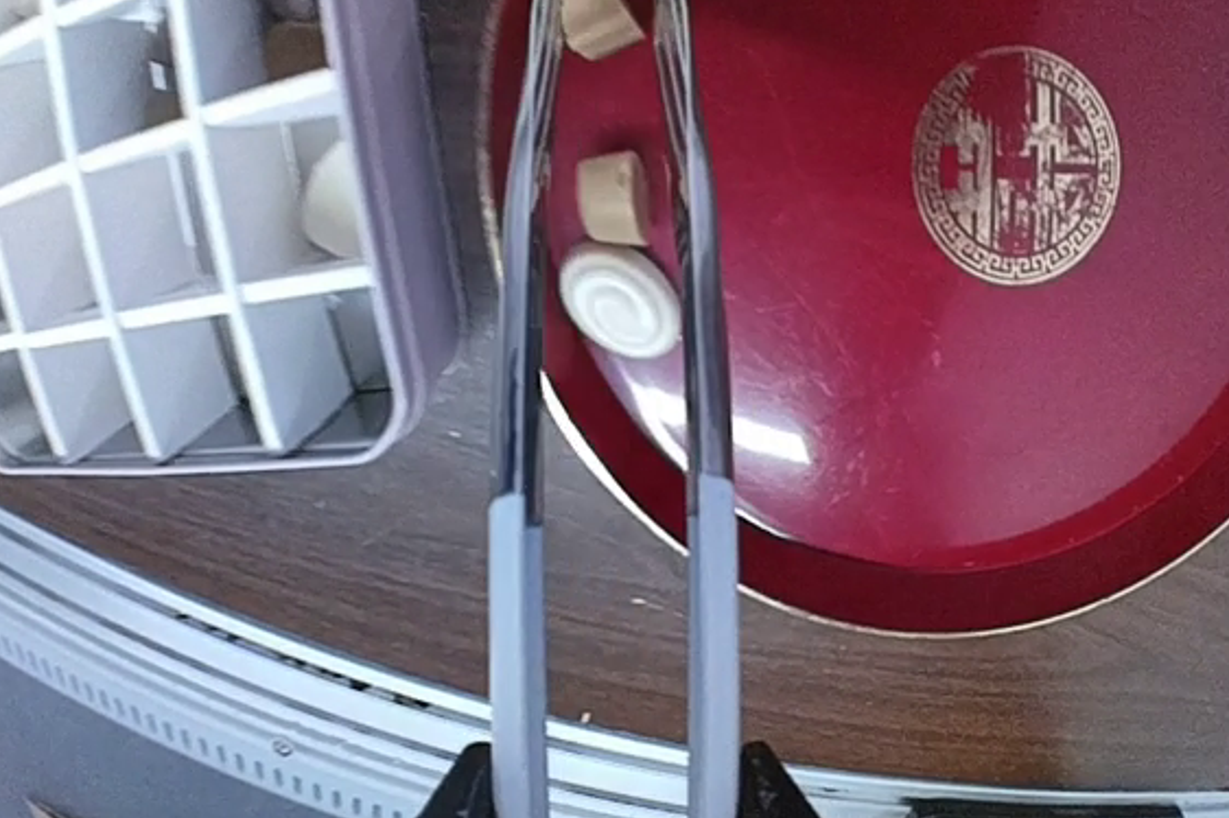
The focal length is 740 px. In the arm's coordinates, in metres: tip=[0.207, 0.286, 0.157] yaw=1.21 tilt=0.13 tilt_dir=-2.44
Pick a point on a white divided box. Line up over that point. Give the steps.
White divided box: at (136, 311)
Going straight down, the gripper lands at: (667, 399)
Error right in the picture ≈ -0.143 m
Error up in the picture ≈ 0.041 m
Picture right, in the arm's axes = (cos(yaw), sin(yaw)) = (cos(1.21), sin(1.21)) = (0.353, 0.936)
Picture up, in the arm's axes = (-sin(yaw), cos(yaw)) = (-0.936, 0.353)
Move = error right × picture right + error up × picture up = -0.143 × (0.353, 0.936) + 0.041 × (-0.936, 0.353) = (-0.089, -0.119) m
New position = tip + move = (0.207, 0.286) + (-0.089, -0.119) = (0.118, 0.167) m
Distance to move = √((-0.089)² + (-0.119)²) = 0.149 m
Lined up before moving (within 0.02 m)? 0.149 ≥ 0.02, so no
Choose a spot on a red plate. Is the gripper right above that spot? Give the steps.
Red plate: at (1000, 77)
Going straight down, the gripper lands at: (667, 399)
Error right in the picture ≈ 0.096 m
Error up in the picture ≈ 0.099 m
Picture right, in the arm's axes = (cos(yaw), sin(yaw)) = (cos(1.21), sin(1.21)) = (0.353, 0.936)
Picture up, in the arm's axes = (-sin(yaw), cos(yaw)) = (-0.936, 0.353)
Move = error right × picture right + error up × picture up = 0.096 × (0.353, 0.936) + 0.099 × (-0.936, 0.353) = (-0.059, 0.125) m
New position = tip + move = (0.207, 0.286) + (-0.059, 0.125) = (0.148, 0.411) m
Distance to move = √((-0.059)² + 0.125²) = 0.138 m
Lined up (within 0.02 m)? 0.138 ≥ 0.02, so no
